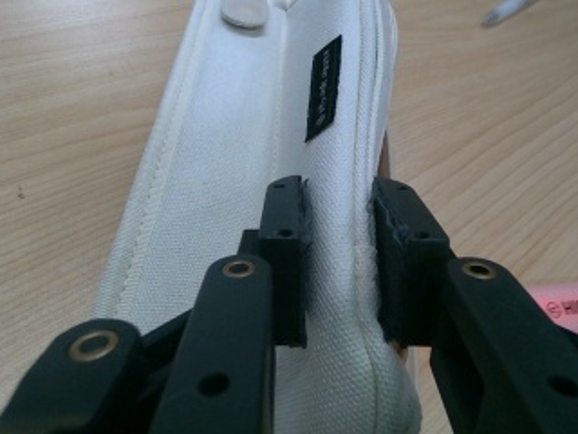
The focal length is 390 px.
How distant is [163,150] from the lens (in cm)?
18.6

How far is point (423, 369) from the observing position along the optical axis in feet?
0.528

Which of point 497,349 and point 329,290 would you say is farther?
point 329,290

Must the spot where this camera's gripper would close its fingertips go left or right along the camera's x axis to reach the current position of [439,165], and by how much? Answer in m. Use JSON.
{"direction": "right", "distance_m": 0.071}

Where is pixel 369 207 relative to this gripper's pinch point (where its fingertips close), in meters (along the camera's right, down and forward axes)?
(0.005, -0.010, -0.007)

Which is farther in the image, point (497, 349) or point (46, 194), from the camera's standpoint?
point (46, 194)

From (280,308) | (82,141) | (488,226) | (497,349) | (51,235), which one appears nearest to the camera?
(497,349)

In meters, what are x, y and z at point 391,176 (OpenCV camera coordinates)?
(0.056, -0.022, 0.210)

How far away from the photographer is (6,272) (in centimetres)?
15.0

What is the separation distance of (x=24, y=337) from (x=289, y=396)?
0.101 metres

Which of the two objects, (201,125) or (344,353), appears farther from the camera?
(201,125)

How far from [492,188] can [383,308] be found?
16.5cm

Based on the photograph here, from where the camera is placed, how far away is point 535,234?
210mm

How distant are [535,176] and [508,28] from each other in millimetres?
164

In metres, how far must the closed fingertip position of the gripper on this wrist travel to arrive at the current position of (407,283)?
0.034

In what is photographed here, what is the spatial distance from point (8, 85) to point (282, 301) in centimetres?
18.6

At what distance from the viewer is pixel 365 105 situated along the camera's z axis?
130 millimetres

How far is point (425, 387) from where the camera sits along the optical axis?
0.515ft

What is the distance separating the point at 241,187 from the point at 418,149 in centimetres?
10.9

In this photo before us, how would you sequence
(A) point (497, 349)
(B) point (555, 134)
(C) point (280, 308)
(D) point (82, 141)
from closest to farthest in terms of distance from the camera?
(A) point (497, 349)
(C) point (280, 308)
(D) point (82, 141)
(B) point (555, 134)

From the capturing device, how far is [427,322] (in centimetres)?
8.3

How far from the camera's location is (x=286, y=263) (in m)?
0.083

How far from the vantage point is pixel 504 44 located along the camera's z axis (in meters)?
0.306

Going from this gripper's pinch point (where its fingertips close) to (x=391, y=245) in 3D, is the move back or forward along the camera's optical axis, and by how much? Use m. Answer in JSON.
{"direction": "back", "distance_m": 0.024}

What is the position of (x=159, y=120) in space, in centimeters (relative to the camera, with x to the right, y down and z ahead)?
(-6.2, -4.7, 19.3)

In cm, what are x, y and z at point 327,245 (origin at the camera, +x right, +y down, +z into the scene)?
(1.0, 0.7, 10.1)

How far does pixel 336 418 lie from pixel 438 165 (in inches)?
6.81
